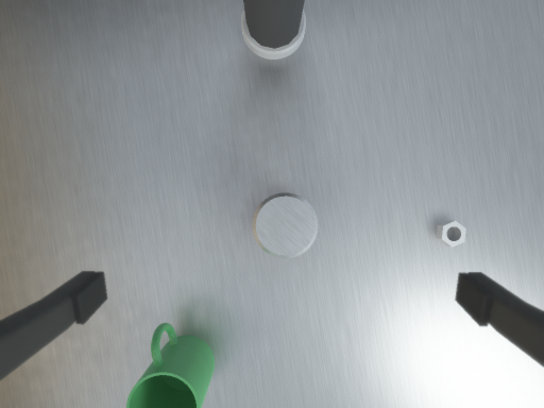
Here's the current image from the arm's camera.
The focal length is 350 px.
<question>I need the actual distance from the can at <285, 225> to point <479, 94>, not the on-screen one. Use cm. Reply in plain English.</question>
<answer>Best guess: 35.5cm.</answer>
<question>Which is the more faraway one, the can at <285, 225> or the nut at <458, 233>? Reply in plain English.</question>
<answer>I'd go with the nut.</answer>
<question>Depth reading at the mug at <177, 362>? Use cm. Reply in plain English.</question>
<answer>About 41.4cm from the camera.</answer>
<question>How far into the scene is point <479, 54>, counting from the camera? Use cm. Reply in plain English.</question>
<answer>Close to 50.7cm.</answer>
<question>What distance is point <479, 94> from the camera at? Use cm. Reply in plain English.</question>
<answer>Its depth is about 50.7cm.</answer>
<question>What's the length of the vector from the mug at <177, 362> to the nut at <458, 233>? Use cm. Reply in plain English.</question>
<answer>About 40.7cm apart.</answer>
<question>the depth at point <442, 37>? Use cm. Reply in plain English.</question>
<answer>Roughly 50.7cm.</answer>
